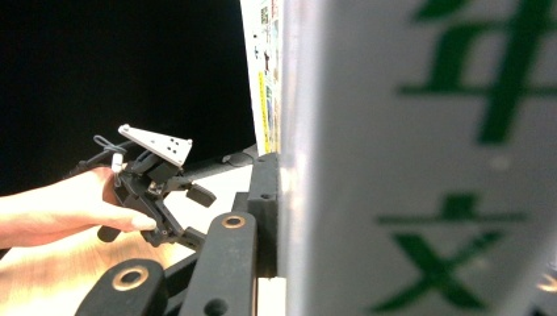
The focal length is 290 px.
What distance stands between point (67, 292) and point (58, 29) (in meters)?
1.05

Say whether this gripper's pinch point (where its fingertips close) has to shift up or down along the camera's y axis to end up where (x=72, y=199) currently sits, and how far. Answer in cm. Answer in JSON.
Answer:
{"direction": "down", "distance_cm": 3.7}

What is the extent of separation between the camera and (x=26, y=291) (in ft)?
1.06

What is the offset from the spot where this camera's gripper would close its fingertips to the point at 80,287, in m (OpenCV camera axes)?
(-0.237, 0.144, 0.216)

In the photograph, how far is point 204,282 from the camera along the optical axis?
0.193 feet

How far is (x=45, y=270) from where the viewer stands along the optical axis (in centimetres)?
34.9

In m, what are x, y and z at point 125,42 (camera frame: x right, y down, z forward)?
(-0.613, -0.463, 1.144)

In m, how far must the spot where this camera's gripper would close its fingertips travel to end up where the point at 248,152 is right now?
1.79

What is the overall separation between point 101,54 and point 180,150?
1.05m

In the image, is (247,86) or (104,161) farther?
(247,86)

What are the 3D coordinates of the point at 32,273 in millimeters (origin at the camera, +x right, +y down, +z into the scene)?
(-297, 140, 344)

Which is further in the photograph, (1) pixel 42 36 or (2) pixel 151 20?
(2) pixel 151 20

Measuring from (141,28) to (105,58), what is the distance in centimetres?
18.6

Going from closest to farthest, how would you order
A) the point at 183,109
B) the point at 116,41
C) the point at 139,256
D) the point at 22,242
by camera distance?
the point at 22,242 < the point at 139,256 < the point at 116,41 < the point at 183,109

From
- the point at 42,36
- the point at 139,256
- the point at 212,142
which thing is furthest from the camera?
the point at 212,142

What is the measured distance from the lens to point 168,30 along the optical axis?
122.5 cm

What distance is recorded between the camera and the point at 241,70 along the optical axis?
153.0 centimetres

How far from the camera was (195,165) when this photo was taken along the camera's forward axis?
1646 millimetres

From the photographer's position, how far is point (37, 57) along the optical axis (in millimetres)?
996

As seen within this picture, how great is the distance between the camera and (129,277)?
6.3 cm

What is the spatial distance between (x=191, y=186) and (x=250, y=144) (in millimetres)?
1415

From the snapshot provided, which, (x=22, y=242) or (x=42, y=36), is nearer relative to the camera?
(x=22, y=242)

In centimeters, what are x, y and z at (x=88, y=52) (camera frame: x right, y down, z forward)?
(-72.0, -40.3, 108.1)

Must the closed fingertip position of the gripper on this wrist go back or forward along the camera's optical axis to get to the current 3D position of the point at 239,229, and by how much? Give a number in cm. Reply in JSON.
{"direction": "back", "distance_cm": 3.5}

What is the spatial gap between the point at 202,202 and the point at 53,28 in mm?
1015

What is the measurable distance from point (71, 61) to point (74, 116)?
0.22 meters

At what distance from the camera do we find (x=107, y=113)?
1.22 m
